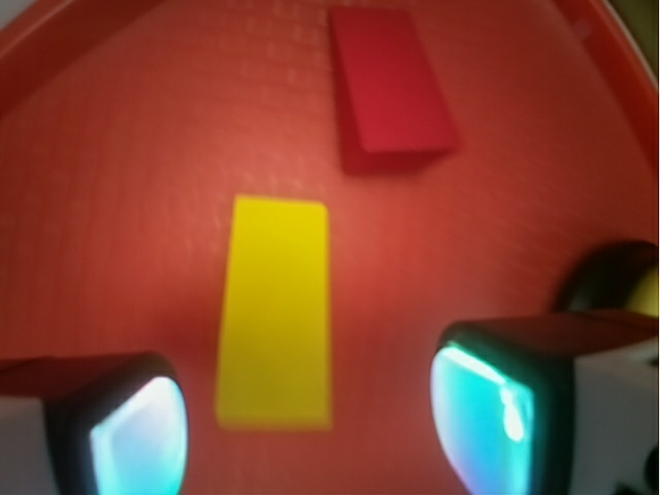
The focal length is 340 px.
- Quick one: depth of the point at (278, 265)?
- 9.2 cm
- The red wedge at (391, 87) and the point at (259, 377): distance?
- 8.6 cm
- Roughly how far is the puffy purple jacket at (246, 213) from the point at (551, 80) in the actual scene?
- not in this picture
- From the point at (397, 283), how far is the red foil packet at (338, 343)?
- red foil packet not visible
